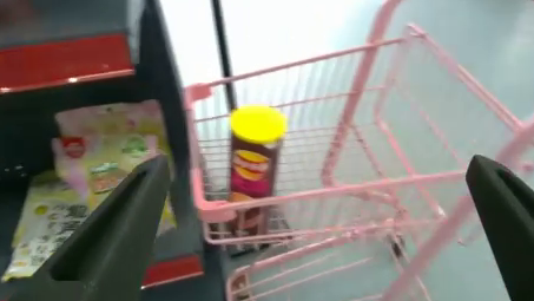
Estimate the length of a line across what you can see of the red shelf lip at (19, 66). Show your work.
Real size ≈ 4.1 cm
Opposite edges: (17, 47), (22, 89)
Size in pixels = sqrt((22 - 17)^2 + (89 - 47)^2) = 42 px
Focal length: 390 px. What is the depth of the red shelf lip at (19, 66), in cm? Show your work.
Depth = focal length * real size / size in pixels = 390 * 4.1 / 42 = 38.1 cm
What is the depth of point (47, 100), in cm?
70.8
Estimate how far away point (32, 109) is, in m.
0.721
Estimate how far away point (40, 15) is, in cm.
42.0
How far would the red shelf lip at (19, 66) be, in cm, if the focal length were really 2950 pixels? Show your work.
Depth = focal length * real size / size in pixels = 2950 * 4.1 / 42 = 288.0 cm
